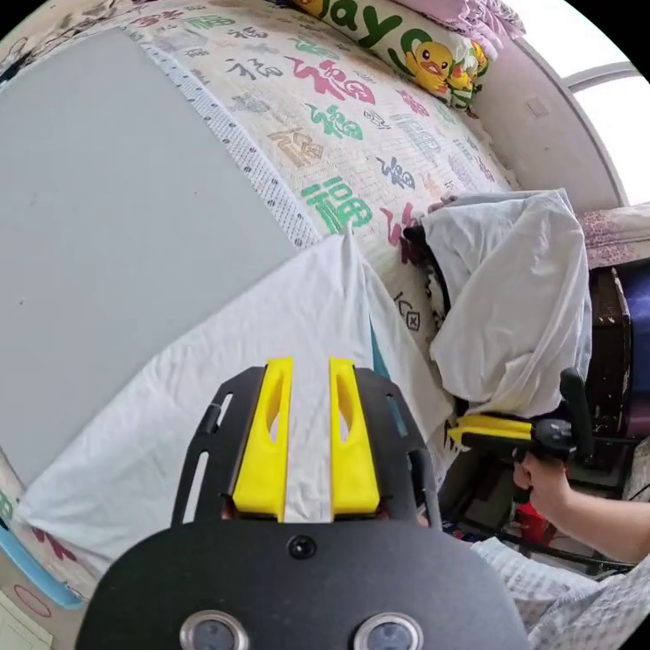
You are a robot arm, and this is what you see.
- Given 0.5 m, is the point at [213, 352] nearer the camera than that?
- Yes.
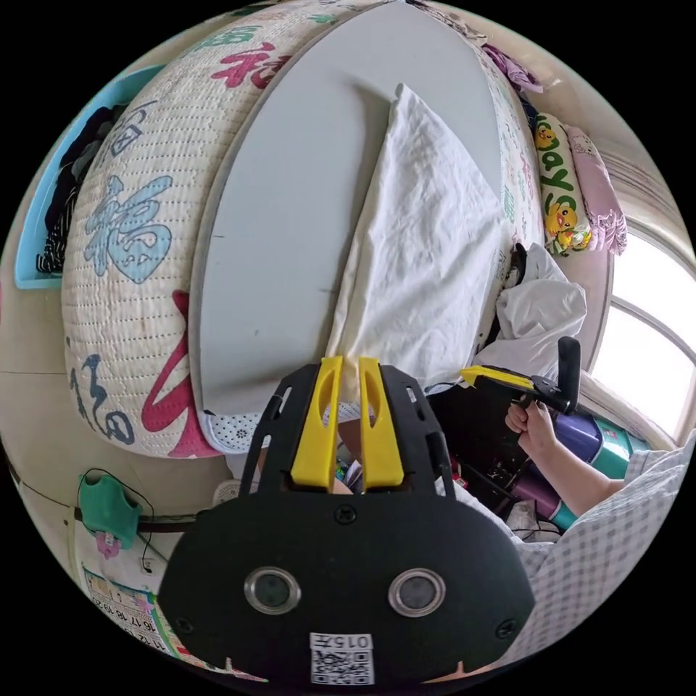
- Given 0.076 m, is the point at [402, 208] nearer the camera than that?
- No.
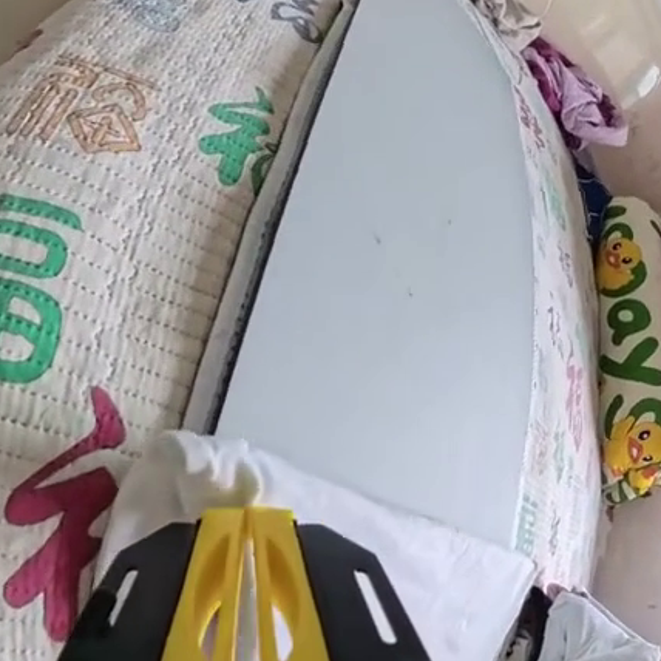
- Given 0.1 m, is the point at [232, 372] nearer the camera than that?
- No.
